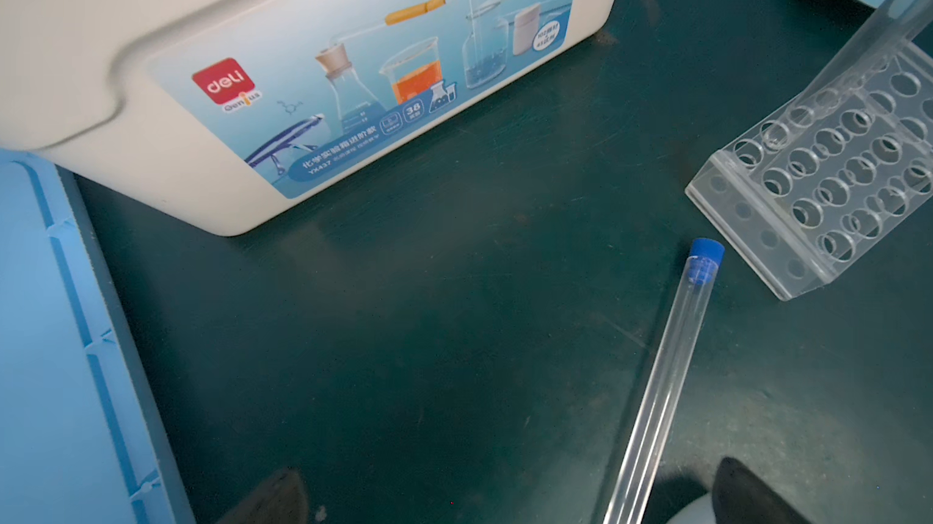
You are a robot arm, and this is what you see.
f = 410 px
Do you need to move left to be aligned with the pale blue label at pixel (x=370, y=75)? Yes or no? Yes.
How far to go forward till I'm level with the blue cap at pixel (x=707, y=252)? Roughly 12.2 cm.
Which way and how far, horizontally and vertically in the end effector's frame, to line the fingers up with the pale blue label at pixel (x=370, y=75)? You'd move 5.3 cm to the left and 6.9 cm up.
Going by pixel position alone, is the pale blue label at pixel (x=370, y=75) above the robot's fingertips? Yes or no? Yes.
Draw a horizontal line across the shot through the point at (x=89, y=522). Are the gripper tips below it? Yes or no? No.
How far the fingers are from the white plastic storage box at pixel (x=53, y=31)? Close to 14.9 cm.
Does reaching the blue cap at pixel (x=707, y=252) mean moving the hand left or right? right
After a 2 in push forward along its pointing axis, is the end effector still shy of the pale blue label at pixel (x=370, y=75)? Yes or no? Yes.
